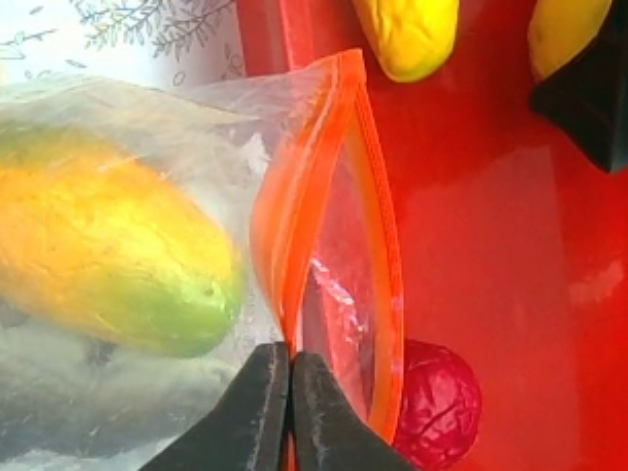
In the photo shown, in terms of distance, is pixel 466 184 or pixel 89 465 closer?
pixel 89 465

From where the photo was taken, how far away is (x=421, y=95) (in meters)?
0.426

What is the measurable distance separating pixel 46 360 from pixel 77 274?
0.049 meters

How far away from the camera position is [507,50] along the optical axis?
455 mm

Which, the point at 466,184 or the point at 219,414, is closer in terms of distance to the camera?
the point at 219,414

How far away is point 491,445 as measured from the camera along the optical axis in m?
0.450

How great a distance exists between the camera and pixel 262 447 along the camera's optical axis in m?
0.094

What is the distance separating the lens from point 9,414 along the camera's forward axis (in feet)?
0.970

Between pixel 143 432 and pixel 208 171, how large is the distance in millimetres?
106

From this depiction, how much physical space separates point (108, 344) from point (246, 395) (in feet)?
0.587

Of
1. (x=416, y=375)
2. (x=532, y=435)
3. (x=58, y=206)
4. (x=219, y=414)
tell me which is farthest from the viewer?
(x=532, y=435)

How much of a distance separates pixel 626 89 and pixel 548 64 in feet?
0.260

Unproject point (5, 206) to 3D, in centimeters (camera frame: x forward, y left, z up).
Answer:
(24.9, 9.6, 0.9)

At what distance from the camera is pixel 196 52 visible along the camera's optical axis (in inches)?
14.59

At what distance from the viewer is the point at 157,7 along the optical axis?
362mm

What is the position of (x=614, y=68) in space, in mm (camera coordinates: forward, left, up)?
(376, -138, 76)

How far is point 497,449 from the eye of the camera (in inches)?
17.82

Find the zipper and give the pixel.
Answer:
[268,223]
